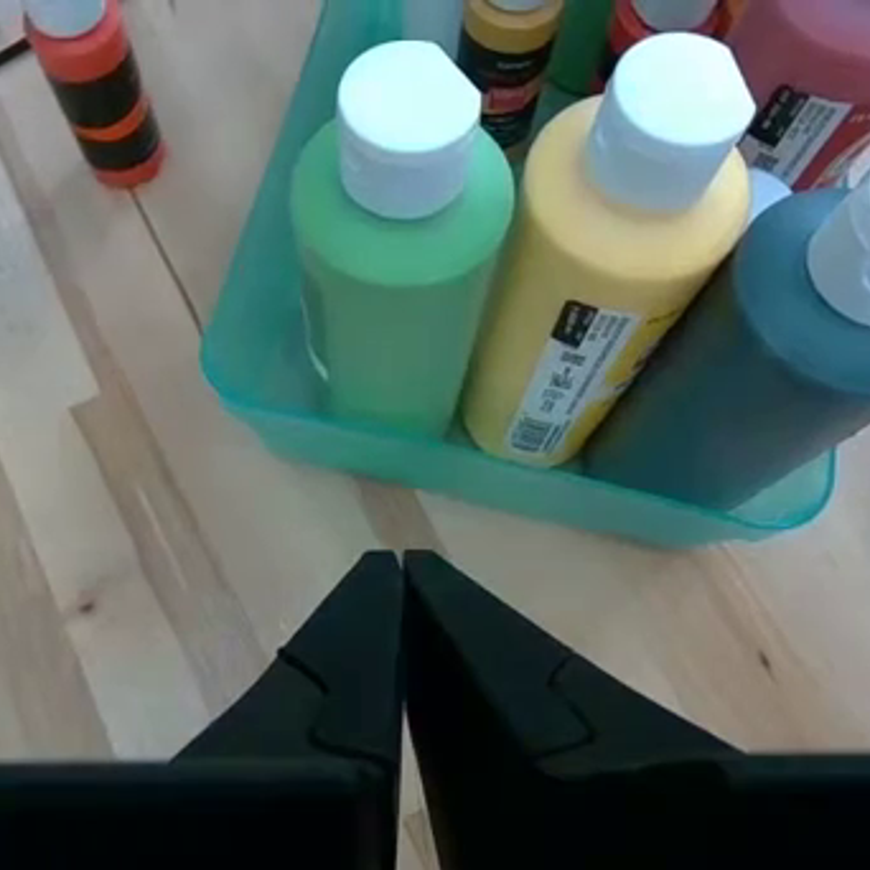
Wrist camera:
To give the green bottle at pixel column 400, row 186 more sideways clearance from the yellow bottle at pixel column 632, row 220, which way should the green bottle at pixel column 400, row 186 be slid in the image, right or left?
left
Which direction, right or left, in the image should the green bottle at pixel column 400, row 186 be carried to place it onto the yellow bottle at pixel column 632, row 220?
right
